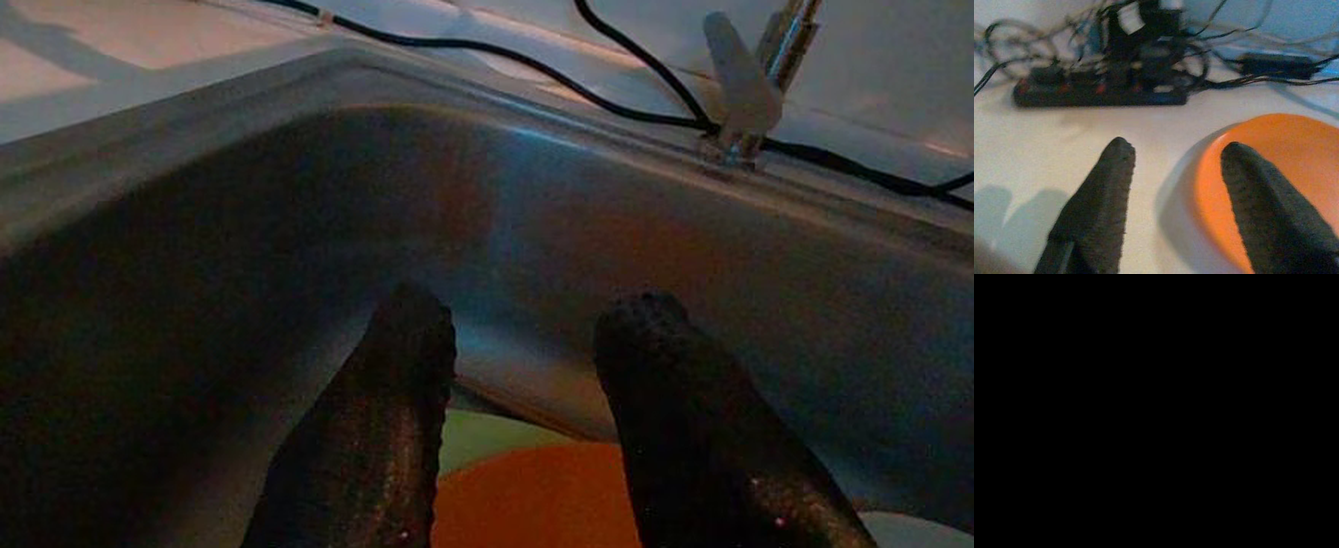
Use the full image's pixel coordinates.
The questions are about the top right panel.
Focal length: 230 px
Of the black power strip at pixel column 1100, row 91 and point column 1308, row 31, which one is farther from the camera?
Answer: point column 1308, row 31
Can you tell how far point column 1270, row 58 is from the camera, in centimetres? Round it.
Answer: 44
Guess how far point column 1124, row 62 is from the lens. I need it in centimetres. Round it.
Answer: 32
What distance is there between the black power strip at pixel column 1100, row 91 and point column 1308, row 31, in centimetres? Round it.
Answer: 40
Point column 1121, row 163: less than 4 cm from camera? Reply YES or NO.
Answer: NO
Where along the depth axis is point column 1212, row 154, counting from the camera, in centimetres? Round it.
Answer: 22
